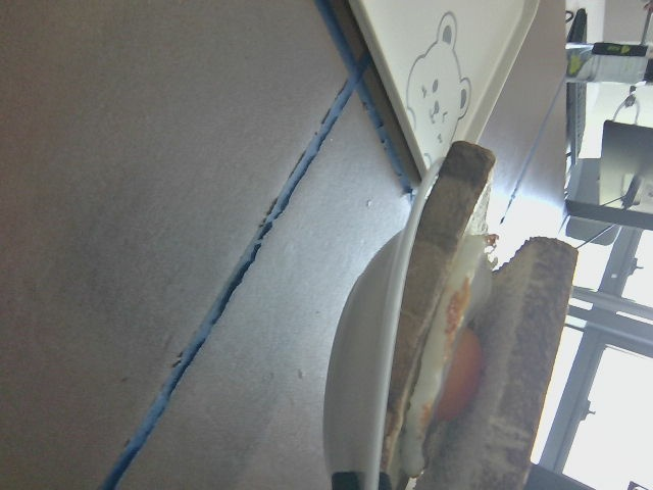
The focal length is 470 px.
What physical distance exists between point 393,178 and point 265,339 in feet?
0.584

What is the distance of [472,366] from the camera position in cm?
16.8

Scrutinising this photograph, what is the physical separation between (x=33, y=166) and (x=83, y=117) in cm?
2.5

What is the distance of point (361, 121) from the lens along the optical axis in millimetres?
335

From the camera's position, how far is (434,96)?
42.1 cm

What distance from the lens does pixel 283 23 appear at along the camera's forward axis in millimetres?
246

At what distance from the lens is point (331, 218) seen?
34.1cm

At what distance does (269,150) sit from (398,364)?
0.502 ft

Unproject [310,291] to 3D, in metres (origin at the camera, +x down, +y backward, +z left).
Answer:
(0.032, -0.345, 0.012)

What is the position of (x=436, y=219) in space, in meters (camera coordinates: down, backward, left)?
(-0.010, -0.170, -0.039)

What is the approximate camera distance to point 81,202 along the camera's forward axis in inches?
7.16

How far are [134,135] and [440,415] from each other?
0.160 metres

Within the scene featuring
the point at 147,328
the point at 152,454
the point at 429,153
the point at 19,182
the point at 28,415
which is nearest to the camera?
the point at 19,182

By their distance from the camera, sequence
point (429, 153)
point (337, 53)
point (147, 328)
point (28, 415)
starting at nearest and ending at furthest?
point (28, 415) < point (147, 328) < point (337, 53) < point (429, 153)

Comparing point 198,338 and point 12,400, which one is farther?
point 198,338

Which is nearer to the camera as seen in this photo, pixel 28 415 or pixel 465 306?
pixel 465 306

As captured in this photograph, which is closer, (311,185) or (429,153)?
(311,185)

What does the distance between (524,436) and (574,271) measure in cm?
6.5

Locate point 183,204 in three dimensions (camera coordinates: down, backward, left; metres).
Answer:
(-0.020, -0.223, 0.068)

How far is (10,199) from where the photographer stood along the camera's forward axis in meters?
0.161

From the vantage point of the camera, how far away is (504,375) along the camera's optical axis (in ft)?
0.537

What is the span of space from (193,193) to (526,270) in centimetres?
15.1

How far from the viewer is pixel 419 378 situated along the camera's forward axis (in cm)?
15.8
